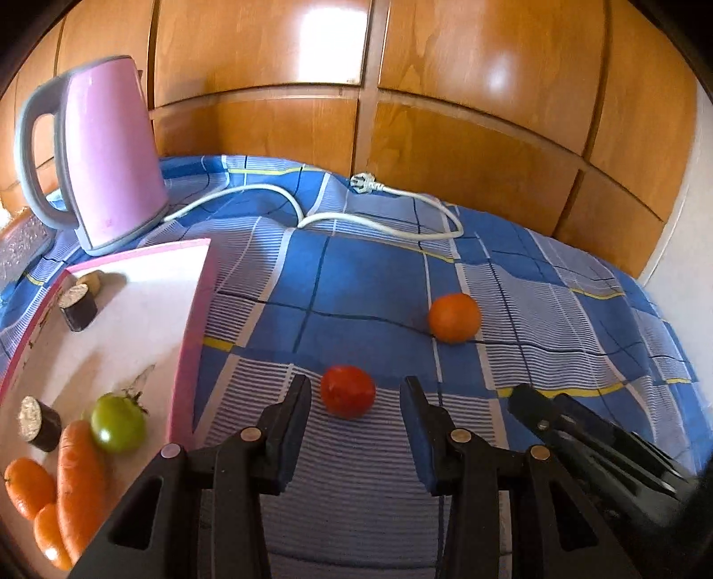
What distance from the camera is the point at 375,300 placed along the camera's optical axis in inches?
8.29

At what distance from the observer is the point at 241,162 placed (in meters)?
0.351

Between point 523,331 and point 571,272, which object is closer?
point 523,331

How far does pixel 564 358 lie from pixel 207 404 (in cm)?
28.1

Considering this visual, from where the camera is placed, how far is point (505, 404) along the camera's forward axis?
159 millimetres

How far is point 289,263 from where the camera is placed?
227mm

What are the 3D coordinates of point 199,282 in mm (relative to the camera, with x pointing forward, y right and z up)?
(160, -102, 19)

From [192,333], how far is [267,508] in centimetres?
10.5

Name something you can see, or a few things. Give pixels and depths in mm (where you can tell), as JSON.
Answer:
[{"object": "pink-rimmed tray", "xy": [196, 312], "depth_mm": 149}, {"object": "pink kettle", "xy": [107, 165]}, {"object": "green tomato", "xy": [117, 423]}, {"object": "orange", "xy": [455, 318], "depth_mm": 177}, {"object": "carrot", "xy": [80, 477]}, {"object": "red tomato", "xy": [348, 391], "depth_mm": 135}]

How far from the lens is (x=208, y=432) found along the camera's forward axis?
121 millimetres

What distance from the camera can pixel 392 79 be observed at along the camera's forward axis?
0.907 feet

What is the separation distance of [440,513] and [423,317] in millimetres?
141

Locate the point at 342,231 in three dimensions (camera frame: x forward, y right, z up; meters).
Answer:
(0.266, -0.011, 0.078)

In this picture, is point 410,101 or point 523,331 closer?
point 523,331

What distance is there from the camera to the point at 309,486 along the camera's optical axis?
111mm

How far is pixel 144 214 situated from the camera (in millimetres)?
241

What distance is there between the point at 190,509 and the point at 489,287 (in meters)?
0.279

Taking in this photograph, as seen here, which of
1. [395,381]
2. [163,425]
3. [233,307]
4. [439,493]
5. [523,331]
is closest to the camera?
[439,493]
